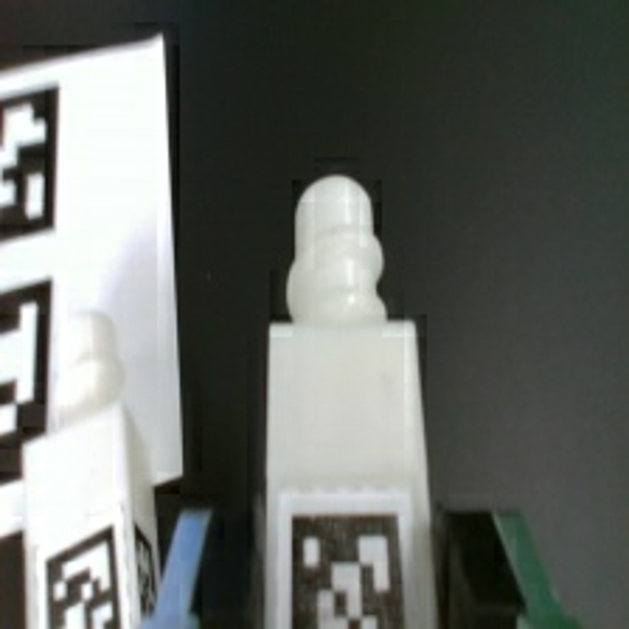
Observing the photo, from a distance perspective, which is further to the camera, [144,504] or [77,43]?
[77,43]

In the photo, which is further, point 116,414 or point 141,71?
point 141,71

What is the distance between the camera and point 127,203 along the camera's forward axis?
0.201 meters

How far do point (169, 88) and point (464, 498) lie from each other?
172mm

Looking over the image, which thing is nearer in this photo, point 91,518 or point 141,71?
point 91,518

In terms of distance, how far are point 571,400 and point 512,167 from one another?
0.068 meters

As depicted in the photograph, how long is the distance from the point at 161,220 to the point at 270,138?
0.181 ft

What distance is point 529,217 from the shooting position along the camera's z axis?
20.6 cm

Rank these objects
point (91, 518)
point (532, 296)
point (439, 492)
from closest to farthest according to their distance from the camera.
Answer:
point (91, 518), point (439, 492), point (532, 296)

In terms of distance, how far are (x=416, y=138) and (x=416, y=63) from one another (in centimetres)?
2.9

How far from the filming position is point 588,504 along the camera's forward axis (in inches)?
6.70

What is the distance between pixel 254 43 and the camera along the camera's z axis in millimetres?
230

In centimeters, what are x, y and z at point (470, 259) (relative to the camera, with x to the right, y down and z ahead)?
(6.8, -1.3, 19.9)

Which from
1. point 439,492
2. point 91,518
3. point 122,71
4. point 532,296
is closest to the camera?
point 91,518

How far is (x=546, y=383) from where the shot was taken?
0.184 m

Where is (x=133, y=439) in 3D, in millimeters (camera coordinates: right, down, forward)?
(-62, 25, 150)

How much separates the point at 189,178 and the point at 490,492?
0.150 meters

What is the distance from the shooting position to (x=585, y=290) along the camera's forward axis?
0.643 feet

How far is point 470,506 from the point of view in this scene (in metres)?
0.169

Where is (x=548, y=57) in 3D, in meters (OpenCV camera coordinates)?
(0.121, -0.074, 0.234)

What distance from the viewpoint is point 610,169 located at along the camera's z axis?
215 mm

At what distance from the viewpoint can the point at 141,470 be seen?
0.511ft

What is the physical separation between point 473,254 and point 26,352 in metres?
0.189
